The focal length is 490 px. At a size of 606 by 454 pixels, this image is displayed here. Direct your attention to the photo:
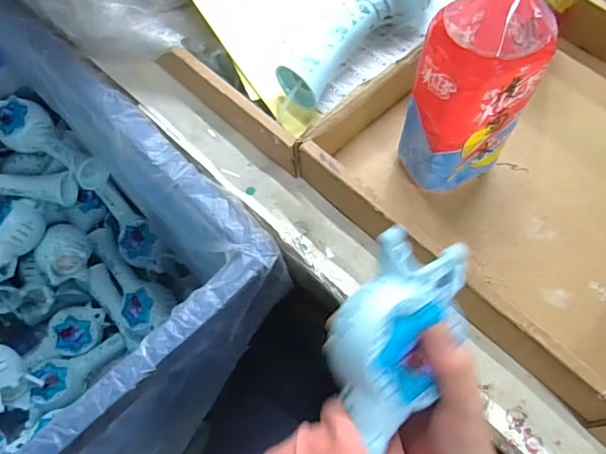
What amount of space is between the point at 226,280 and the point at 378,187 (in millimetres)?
175

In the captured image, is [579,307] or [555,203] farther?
[555,203]

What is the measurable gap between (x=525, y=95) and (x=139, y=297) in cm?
57.5

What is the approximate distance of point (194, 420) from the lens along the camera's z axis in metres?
0.507

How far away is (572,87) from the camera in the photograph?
0.547 m

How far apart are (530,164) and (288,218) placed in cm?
25.4

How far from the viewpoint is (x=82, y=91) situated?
54.0 centimetres

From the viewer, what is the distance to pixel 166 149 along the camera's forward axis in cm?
49.2

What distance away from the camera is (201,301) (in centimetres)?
42.1

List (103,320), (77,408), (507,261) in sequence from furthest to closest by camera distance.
(103,320)
(507,261)
(77,408)

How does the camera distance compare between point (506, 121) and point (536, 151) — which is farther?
point (536, 151)

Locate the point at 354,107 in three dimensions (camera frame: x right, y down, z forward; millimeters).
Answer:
(51, -113, 479)

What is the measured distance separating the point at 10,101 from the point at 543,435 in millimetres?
827

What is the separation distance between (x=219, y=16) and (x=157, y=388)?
0.368 meters

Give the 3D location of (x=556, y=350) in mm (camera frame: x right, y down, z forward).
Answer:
(195, 95, 356)

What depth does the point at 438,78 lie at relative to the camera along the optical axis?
15.11 inches

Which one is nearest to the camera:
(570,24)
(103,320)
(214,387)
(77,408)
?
(77,408)

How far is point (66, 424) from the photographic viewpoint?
0.381 metres

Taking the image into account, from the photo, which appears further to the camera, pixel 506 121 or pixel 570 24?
pixel 570 24

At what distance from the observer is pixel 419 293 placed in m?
0.275

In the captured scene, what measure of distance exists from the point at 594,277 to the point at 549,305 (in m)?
0.054

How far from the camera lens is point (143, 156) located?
0.487 metres

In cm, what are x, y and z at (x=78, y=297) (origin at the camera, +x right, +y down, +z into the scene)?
(-35.3, 11.4, 78.7)
